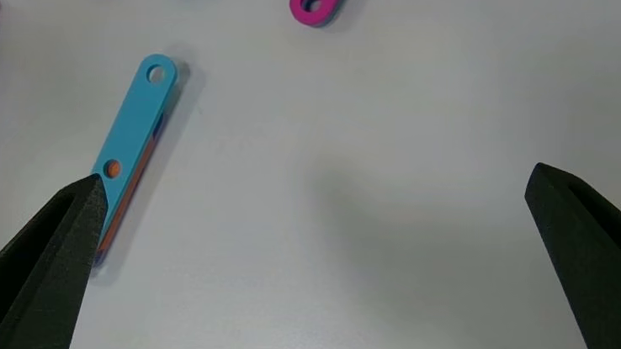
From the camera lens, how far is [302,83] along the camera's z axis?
260 millimetres

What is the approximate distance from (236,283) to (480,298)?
0.345 feet

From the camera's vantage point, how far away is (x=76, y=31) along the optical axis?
0.290m

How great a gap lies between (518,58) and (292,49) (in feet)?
0.330

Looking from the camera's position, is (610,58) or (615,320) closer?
(615,320)

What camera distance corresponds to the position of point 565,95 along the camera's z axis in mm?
238

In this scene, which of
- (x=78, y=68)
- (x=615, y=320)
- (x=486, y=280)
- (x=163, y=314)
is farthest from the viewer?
(x=78, y=68)

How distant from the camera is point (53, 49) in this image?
290 millimetres

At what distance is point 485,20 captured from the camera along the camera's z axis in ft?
0.822

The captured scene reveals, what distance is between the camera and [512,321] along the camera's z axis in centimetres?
22.2

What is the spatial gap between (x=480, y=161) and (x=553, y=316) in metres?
0.069

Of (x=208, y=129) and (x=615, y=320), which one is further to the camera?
(x=208, y=129)

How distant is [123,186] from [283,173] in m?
0.076

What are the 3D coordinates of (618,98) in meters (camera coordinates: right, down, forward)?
(0.125, -0.031, 0.234)

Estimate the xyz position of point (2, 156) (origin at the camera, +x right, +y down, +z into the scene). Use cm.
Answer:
(-16.5, -1.0, 28.3)

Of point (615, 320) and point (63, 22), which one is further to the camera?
point (63, 22)

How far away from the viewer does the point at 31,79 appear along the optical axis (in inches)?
11.37

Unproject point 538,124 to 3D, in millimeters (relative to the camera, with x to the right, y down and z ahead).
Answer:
(95, -20, 237)

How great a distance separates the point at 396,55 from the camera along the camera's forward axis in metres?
0.255

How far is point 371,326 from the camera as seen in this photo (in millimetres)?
232

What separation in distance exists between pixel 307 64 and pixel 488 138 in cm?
8.8

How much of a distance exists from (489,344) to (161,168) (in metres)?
0.167

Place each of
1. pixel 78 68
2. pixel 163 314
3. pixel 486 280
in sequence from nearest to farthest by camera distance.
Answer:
pixel 486 280
pixel 163 314
pixel 78 68
